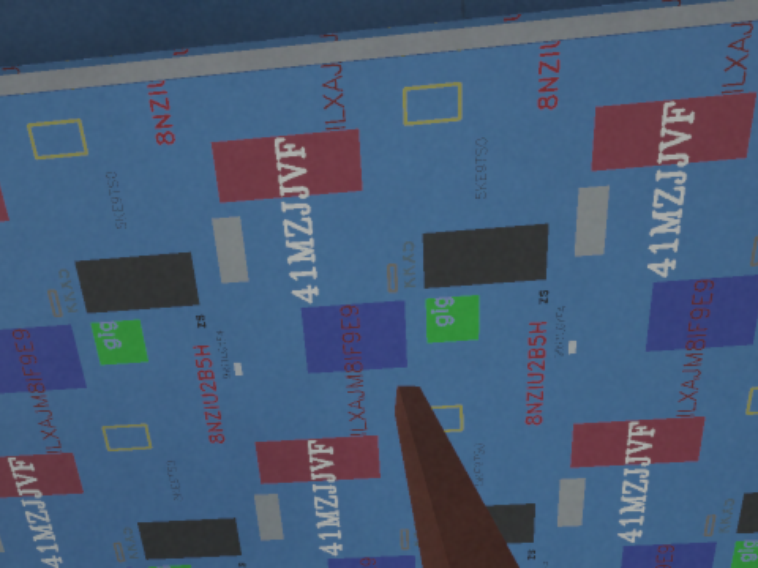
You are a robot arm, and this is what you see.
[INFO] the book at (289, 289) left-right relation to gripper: Right.
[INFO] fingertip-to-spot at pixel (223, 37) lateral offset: Right by 1.0 centimetres.
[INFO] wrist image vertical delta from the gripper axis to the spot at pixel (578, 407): Down by 3.3 centimetres.
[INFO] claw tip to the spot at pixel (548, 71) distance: 8.7 centimetres.
